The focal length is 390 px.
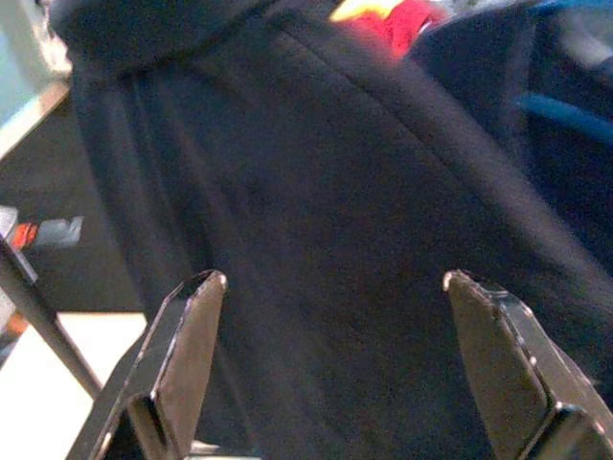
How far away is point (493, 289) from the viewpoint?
91mm

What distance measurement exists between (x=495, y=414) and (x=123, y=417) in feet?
0.237

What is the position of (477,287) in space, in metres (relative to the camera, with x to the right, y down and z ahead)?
(0.041, 0.014, 0.095)

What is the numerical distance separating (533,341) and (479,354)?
1.8 centimetres

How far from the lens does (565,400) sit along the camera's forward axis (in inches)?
2.51

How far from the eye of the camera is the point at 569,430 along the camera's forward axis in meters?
0.064

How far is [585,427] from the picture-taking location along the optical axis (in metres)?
0.062

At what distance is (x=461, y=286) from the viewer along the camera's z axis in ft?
0.338

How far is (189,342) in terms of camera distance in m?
0.080

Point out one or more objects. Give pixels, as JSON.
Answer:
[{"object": "black garment", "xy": [316, 220]}]

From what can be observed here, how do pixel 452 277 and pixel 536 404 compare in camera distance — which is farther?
pixel 452 277

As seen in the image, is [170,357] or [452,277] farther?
[452,277]

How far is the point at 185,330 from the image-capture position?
79mm

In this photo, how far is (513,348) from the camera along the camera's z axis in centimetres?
7.5

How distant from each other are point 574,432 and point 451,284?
4.9 cm

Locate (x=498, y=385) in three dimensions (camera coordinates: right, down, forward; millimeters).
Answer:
(39, 33, 80)
